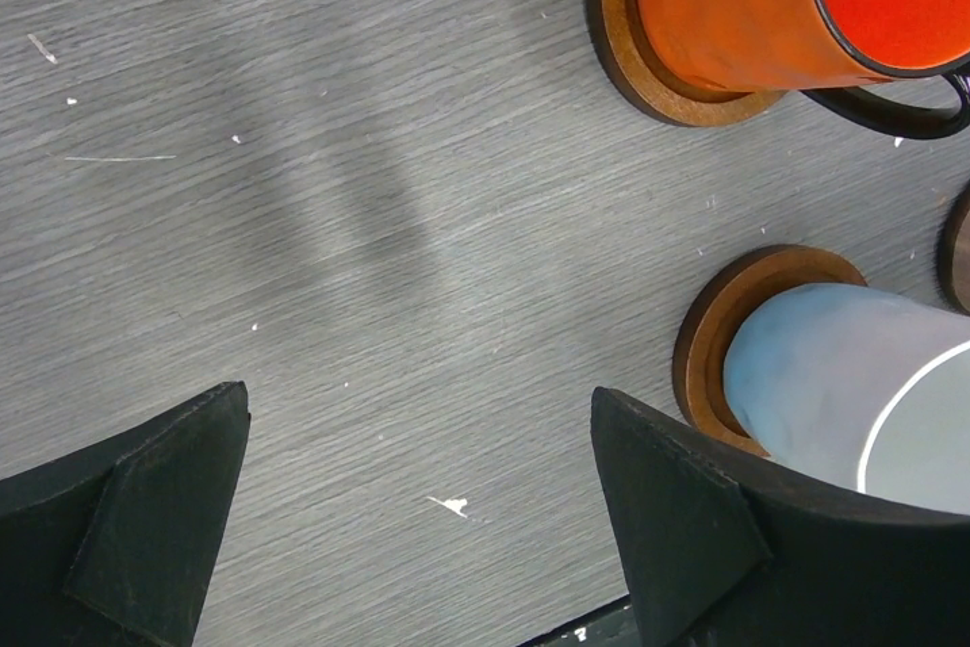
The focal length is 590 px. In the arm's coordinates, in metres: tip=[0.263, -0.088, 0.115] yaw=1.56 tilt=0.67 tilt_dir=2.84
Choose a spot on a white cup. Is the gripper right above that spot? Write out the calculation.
White cup: at (863, 370)
Going straight down, the gripper lands at: (368, 314)
Offset right in the image ≈ 0.168 m
Offset up in the image ≈ -0.012 m
Image right, in the arm's axes = (cos(yaw), sin(yaw)) = (cos(1.56), sin(1.56)) = (0.011, 1.000)
Image up, in the arm's axes = (-sin(yaw), cos(yaw)) = (-1.000, 0.011)
Move = offset right × image right + offset up × image up = 0.168 × (0.011, 1.000) + (-0.012) × (-1.000, 0.011) = (0.014, 0.168) m
Goal = tip + move = (0.263, -0.088) + (0.014, 0.168) = (0.277, 0.080) m
Distance to move = √(0.014² + 0.168²) = 0.169 m
Lined up (within 0.02 m)? 0.169 ≥ 0.02, so no
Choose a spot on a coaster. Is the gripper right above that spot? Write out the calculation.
Coaster: at (771, 268)
Going straight down, the gripper lands at: (368, 314)
Offset right in the image ≈ 0.188 m
Offset up in the image ≈ 0.015 m
Image right, in the arm's axes = (cos(yaw), sin(yaw)) = (cos(1.56), sin(1.56)) = (0.011, 1.000)
Image up, in the arm's axes = (-sin(yaw), cos(yaw)) = (-1.000, 0.011)
Move = offset right × image right + offset up × image up = 0.188 × (0.011, 1.000) + 0.015 × (-1.000, 0.011) = (-0.013, 0.188) m
Goal = tip + move = (0.263, -0.088) + (-0.013, 0.188) = (0.250, 0.100) m
Distance to move = √((-0.013)² + 0.188²) = 0.188 m
Lined up (within 0.02 m)? 0.188 ≥ 0.02, so no
